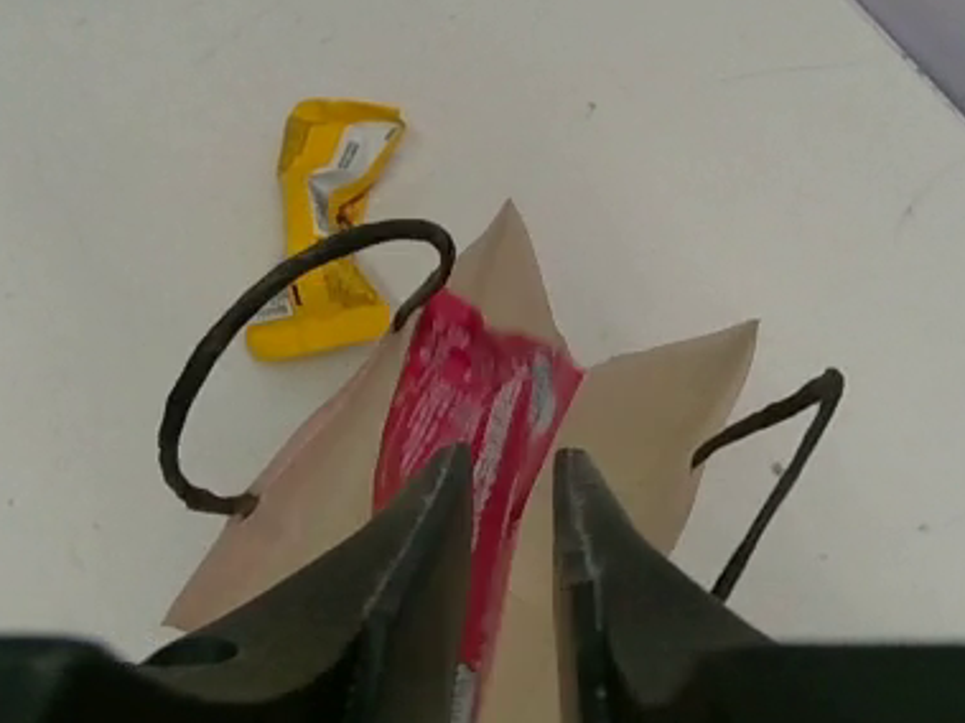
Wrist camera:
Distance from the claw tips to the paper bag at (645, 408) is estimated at 0.097 m.
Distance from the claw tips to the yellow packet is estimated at 0.339 m.
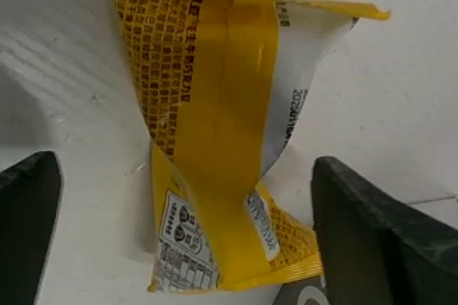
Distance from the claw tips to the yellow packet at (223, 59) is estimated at 0.035 m.
